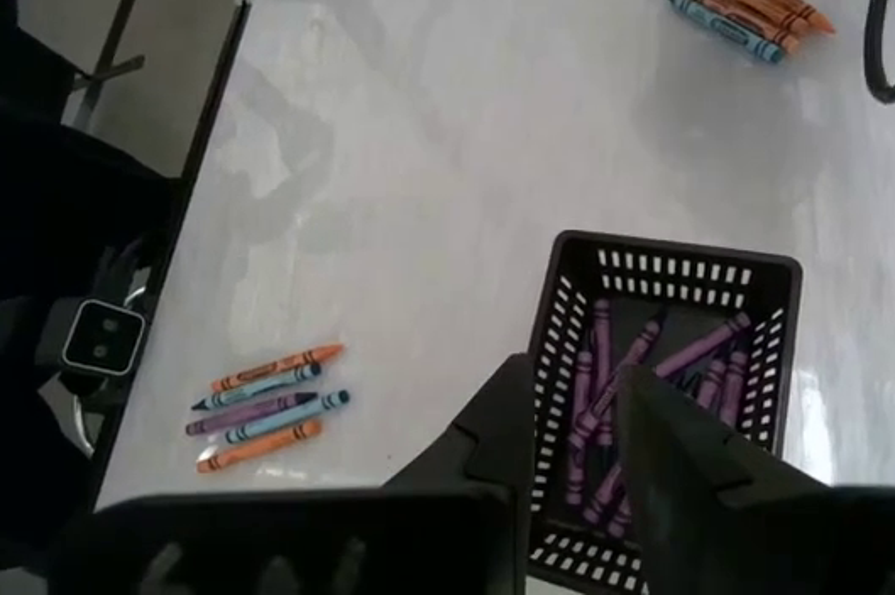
[request] Calling sorted(objects, key=lambda o: o.y) on pixel coordinates with y pointing down, which is first, the teal-blue crayon seen at <736, 34> or the orange crayon seen at <268, 443>?
[reply] the teal-blue crayon
[request] Always grabbing the rightmost remaining item in view, which of the purple crayon seen at <708, 343> or the orange crayon seen at <268, 443> gets picked second?
[reply] the orange crayon
[request] Gripper's leading side when heading for the orange crayon seen at <268, 443>, camera view: right or left?
[reply] left
[request] Which thirds line would the black basket seen at <699, 283> have to cross the centre of the frame to reach: right or left?
[reply] left
